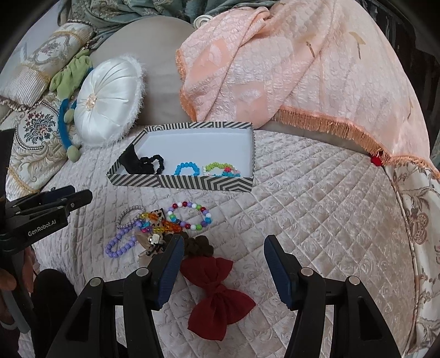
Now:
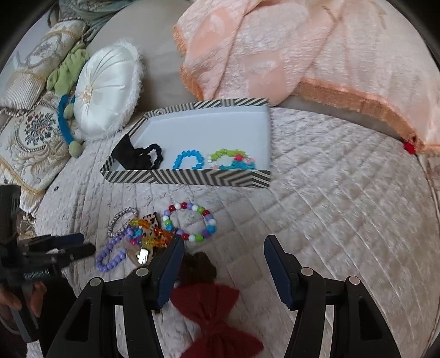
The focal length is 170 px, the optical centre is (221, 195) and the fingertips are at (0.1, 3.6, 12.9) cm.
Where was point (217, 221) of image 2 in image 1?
[212, 215]
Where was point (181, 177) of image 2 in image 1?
[182, 182]
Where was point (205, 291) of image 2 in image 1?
[206, 262]
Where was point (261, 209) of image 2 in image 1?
[245, 207]
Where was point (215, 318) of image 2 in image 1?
[216, 281]
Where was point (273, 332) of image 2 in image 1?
[261, 295]
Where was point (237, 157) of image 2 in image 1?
[226, 169]
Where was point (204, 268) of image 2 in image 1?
[205, 246]
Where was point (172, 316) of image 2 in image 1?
[178, 288]
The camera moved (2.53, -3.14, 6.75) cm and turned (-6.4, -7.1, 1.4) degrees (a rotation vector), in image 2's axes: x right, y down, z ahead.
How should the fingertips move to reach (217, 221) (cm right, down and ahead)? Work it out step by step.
Match in image 1: (212, 215)
Lens distortion: small
Without the rotation = (212, 215) rotated by (6.4, 7.1, -1.4) degrees = (233, 196)
Shift in y = 196 - 221 = -25 px
Pixels from centre = 196 - 195 = 1 px
Depth = (focal length * move down - pixels from centre * move ahead) / shift = (170 * (-3.14) - 1 * 6.75) / (-25) = (-533.8 - 6.75) / (-25) = -540.55 / (-25) = 21.6 cm
Right of the camera = (x - centre x) * depth / focal length = (217 - 221) * 21.6 / 170 = -0.5 cm
Down from the camera = (y - centre y) * depth / focal length = (221 - 195) * 21.6 / 170 = 3.3 cm
From the fingertips = (right, down, depth) - fingertips = (-0.5, 3.3, 21.6) - (0.1, 3.6, 12.9) = (-0.6, -0.3, 8.7) cm
Between the fingers? no
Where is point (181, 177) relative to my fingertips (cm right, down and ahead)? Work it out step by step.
Match in image 1: (182, 182)
Lens distortion: small
Without the rotation = (182, 182) rotated by (6.4, 7.1, -1.4) degrees = (203, 164)
Shift in x = 203 - 181 = 22 px
Pixels from centre = 203 - 221 = -18 px
Depth = (focal length * move right - pixels from centre * move ahead) / shift = (170 * 2.53 - (-18) * 6.75) / 22 = (430.1 - (-121.5)) / 22 = 551.6 / 22 = 25.1 cm
Right of the camera ≈ -6.1 cm
Down from the camera ≈ -2.7 cm
From the fingertips = (right, down, depth) - fingertips = (-6.1, -2.7, 25.1) - (0.1, 3.6, 12.9) = (-6.2, -6.3, 12.2) cm
Between the fingers? no
